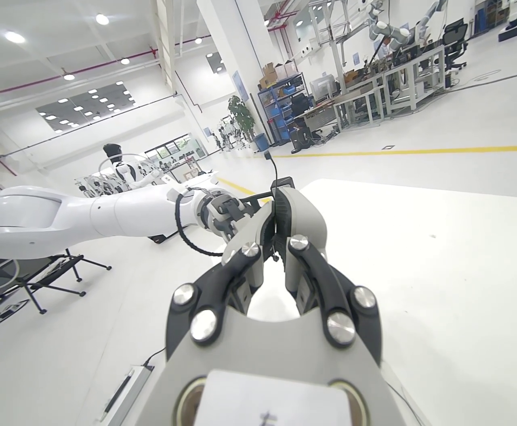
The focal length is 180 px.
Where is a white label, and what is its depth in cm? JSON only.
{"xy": [234, 398], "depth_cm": 4.3}
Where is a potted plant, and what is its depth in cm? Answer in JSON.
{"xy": [239, 113], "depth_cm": 520.2}
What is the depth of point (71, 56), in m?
4.590
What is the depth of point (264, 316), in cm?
38.1
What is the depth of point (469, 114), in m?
2.283
